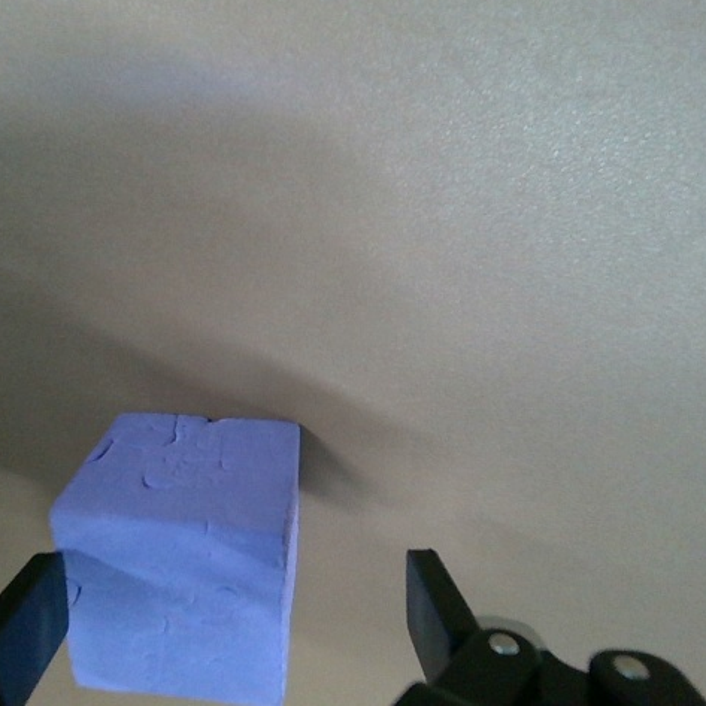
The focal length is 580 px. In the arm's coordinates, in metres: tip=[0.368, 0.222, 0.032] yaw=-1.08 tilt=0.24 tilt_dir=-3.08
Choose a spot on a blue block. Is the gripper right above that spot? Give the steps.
Blue block: at (173, 523)
Going straight down, the gripper lands at: (237, 560)
Gap right in the image ≈ -0.010 m
Gap up in the image ≈ 0.027 m
Image right, in the arm's axes = (cos(yaw), sin(yaw)) = (cos(-1.08), sin(-1.08)) = (0.471, -0.882)
Image up, in the arm's axes = (-sin(yaw), cos(yaw)) = (0.882, 0.471)
Move = gap right · image right + gap up · image up = -0.010 · (0.471, -0.882) + 0.027 · (0.882, 0.471) = (0.019, 0.022) m
Goal = tip + move = (0.368, 0.222) + (0.019, 0.022) = (0.387, 0.244) m
Length of the move = √(0.019² + 0.022²) = 0.029 m
Lined up (within 0.02 m)? 0.029 ≥ 0.02, so no
